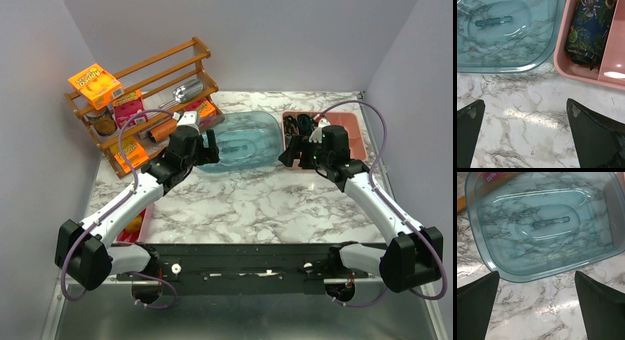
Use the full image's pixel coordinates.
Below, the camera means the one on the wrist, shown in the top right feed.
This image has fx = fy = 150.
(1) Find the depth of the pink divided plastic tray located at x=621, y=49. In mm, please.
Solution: 247 mm or so.
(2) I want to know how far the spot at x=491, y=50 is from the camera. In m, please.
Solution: The spot at x=491, y=50 sits about 0.345 m away.
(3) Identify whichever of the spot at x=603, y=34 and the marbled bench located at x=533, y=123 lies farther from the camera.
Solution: It would be the marbled bench located at x=533, y=123.
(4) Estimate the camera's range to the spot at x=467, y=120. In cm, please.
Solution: It's about 10.6 cm away.
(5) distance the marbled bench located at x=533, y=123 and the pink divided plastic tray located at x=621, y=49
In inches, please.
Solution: About 8.4 in, straight-line.
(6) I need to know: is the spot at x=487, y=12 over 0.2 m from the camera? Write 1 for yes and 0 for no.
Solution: 1
